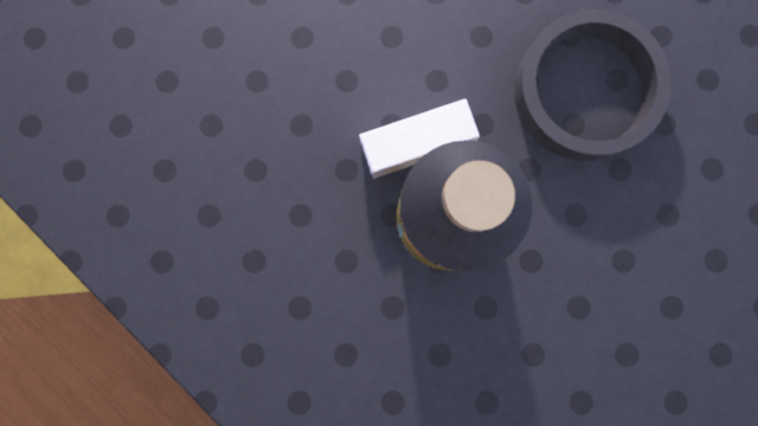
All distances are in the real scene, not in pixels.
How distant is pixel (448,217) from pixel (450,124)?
About 122 mm.

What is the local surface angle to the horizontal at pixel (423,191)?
About 55°.

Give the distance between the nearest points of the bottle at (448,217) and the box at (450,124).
About 8 mm.

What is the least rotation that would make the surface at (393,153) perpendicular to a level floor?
About 90°.

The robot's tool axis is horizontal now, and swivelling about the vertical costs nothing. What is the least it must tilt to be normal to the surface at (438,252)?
About 35°.

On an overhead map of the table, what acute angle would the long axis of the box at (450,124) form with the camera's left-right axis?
About 19°.

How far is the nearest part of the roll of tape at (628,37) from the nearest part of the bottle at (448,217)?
About 46 mm.

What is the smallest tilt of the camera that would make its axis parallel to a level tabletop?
About 85°.

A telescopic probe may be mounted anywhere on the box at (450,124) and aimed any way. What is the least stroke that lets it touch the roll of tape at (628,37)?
About 35 mm.

